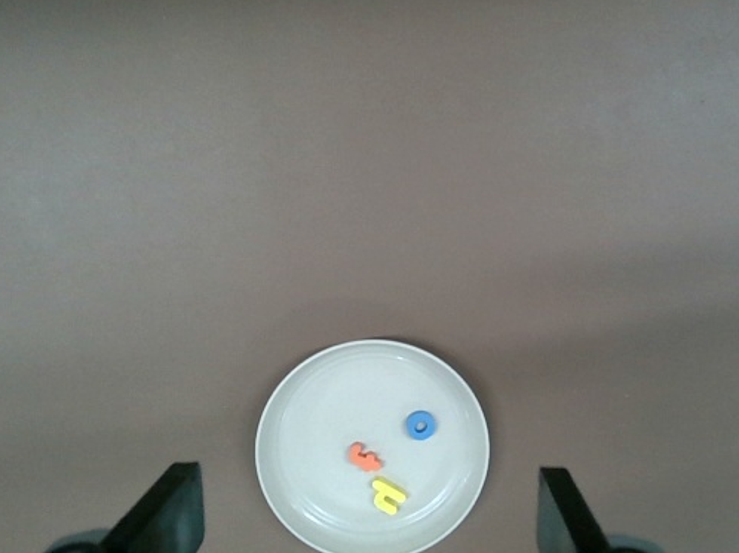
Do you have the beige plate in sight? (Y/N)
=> Y
